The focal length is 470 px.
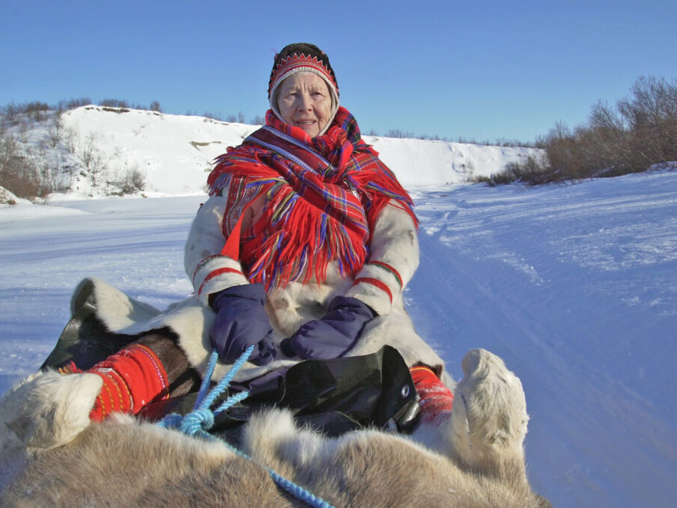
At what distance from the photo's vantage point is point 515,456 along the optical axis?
1018 millimetres

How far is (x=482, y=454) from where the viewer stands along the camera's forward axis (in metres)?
1.02

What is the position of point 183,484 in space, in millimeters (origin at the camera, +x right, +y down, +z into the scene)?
(-288, 429, 903)

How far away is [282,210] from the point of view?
7.43 ft

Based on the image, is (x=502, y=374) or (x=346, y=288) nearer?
(x=502, y=374)

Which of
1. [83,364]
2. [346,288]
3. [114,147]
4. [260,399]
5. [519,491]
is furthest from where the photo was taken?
[114,147]

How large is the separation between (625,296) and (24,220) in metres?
14.9

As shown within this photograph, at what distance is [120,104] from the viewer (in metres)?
49.7

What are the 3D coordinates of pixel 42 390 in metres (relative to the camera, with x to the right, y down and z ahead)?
(-0.61, 0.28, 1.02)

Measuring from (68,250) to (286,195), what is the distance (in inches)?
250

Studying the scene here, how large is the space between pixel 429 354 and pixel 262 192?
1.12m

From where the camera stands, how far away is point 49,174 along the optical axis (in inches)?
1232

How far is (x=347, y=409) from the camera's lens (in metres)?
1.38

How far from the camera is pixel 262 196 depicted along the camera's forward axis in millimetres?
2310

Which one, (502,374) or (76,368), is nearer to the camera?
(502,374)

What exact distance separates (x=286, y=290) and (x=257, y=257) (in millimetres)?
244

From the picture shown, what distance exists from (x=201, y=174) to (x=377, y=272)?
37.0 m

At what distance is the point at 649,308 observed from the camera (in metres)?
2.55

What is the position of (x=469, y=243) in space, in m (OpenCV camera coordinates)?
(1.70, -0.14, 6.05)

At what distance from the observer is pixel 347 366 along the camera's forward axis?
141 centimetres

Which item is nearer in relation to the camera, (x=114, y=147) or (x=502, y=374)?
(x=502, y=374)

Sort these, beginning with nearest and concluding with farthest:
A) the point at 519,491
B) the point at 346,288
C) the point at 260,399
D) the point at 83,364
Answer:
the point at 519,491 < the point at 260,399 < the point at 83,364 < the point at 346,288

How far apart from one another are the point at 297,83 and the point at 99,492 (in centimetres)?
217
